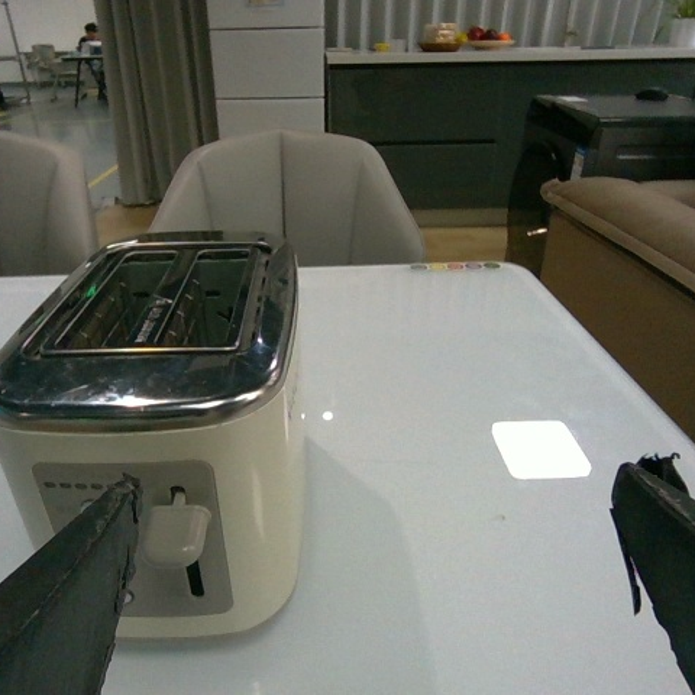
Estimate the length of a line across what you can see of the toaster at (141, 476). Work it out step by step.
Physical span ~ 27.2 cm
Endpoints: (134, 238), (147, 637)
Apparent span = sqrt((147 - 134)**2 + (637 - 238)**2) = 399 px
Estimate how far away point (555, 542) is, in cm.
41.8
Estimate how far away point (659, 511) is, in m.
0.09
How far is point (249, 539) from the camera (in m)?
0.30
